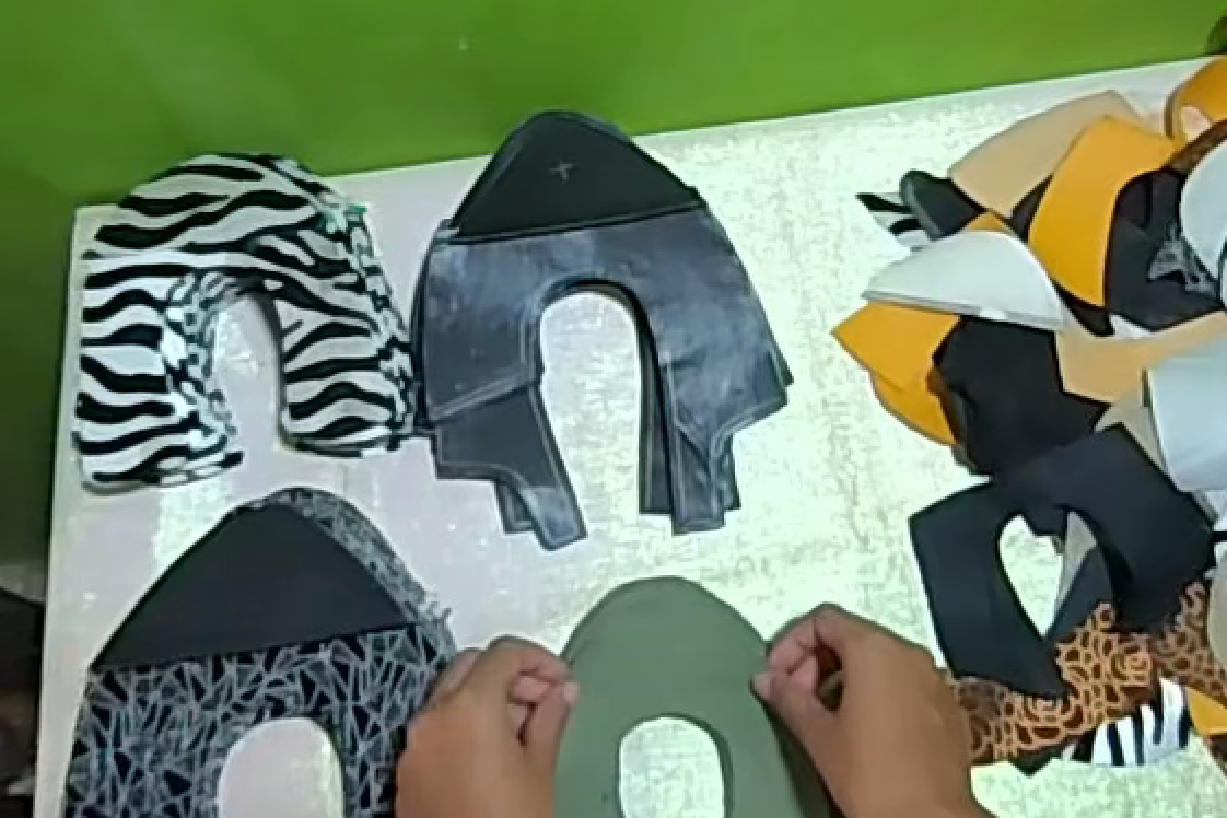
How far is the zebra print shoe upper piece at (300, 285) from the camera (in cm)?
67.3
